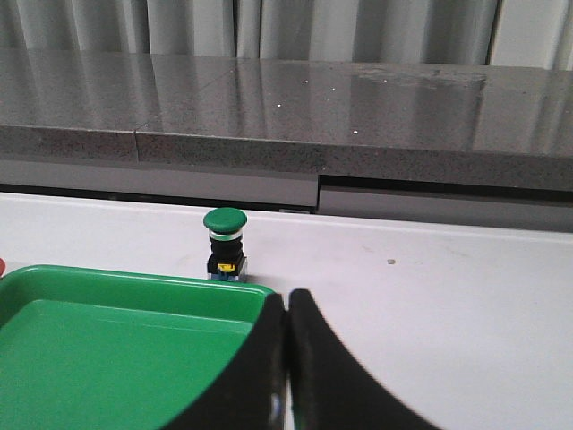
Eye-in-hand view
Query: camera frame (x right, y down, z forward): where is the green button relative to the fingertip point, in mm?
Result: (-55, -18, 270)
